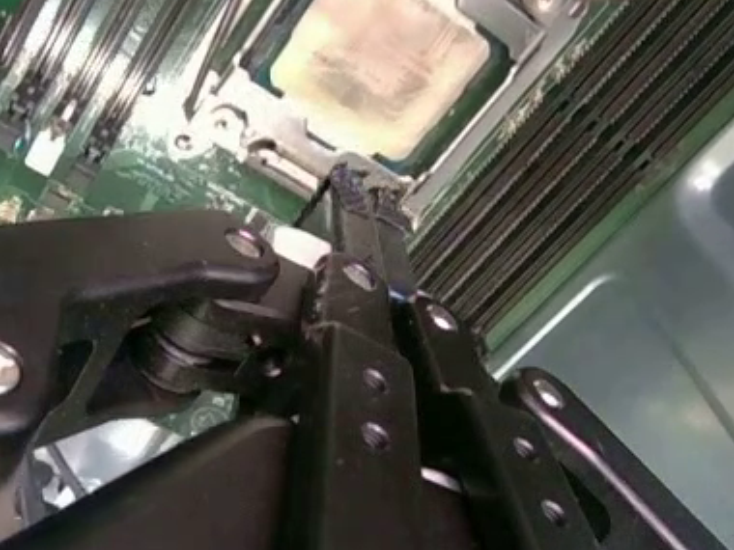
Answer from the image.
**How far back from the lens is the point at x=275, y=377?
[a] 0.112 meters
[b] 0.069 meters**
[a]

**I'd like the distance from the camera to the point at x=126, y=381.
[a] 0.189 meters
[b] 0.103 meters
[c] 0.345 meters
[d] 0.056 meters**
[b]

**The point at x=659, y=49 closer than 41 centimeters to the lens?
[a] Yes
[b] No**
[a]

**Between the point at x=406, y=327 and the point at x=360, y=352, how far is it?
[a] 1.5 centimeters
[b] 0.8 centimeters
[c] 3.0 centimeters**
[c]

